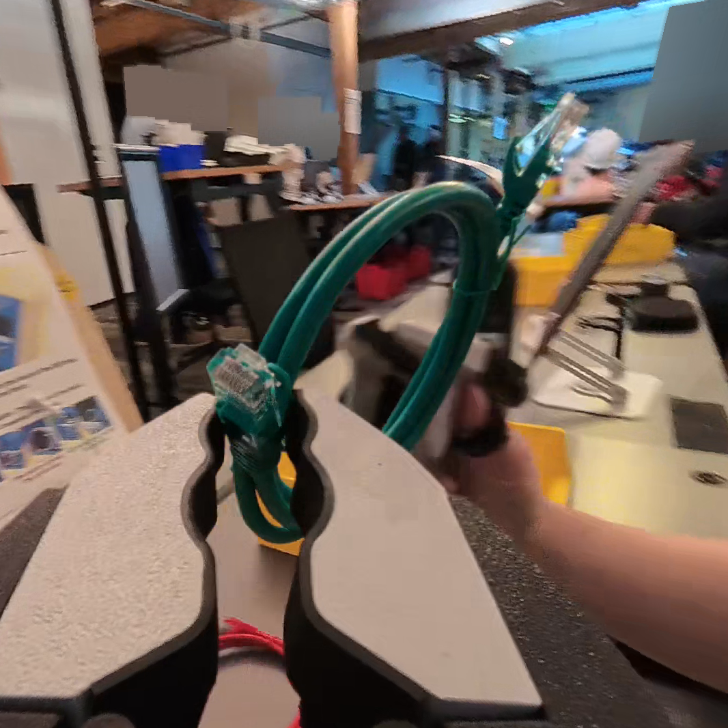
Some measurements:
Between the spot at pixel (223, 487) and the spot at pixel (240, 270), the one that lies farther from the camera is the spot at pixel (240, 270).
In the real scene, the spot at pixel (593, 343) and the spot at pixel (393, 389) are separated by 120.6 centimetres, point to point.
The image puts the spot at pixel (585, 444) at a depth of 82.4 centimetres.
